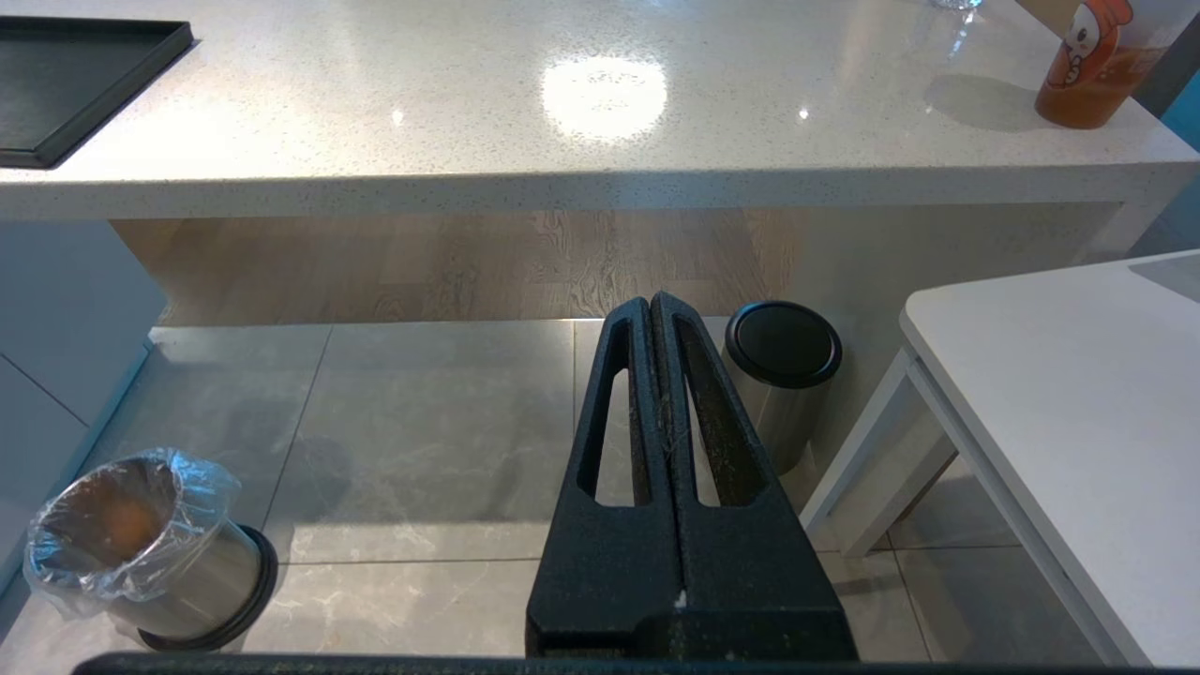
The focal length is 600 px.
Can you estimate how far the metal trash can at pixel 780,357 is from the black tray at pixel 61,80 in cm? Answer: 97.2 centimeters
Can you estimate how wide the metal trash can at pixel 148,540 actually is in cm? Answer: 24.4 centimeters
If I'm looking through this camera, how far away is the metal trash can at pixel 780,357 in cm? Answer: 102.0 centimeters
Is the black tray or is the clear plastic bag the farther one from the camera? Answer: the clear plastic bag
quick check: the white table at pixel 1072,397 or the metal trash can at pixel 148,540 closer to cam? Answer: the white table
